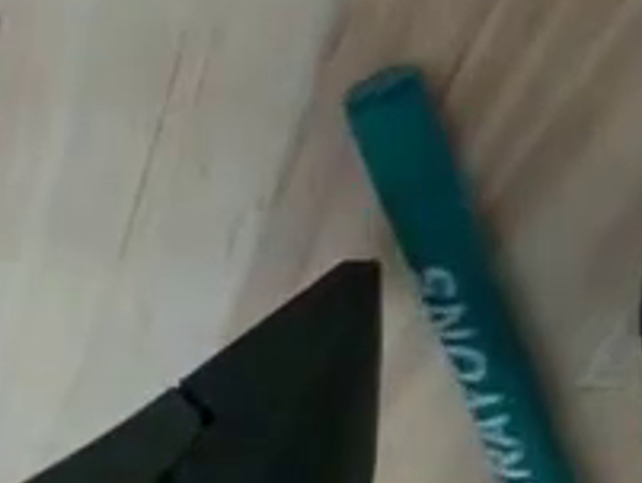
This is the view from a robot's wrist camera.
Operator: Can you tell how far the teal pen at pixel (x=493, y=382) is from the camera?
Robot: Its depth is about 0.10 m.
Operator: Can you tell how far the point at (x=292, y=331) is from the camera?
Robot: Its depth is about 0.09 m.
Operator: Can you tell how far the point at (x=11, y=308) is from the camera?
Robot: Its depth is about 0.12 m.
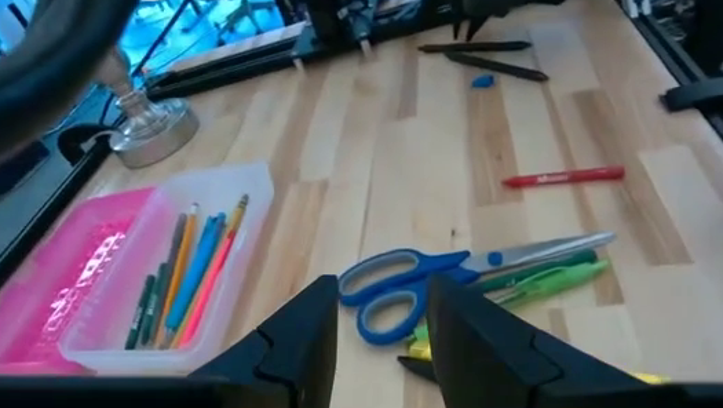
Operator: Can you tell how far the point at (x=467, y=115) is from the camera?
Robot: Its depth is about 0.46 m.
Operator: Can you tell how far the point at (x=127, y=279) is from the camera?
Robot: Its depth is about 0.40 m.
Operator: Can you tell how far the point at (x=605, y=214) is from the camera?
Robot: Its depth is about 0.32 m.
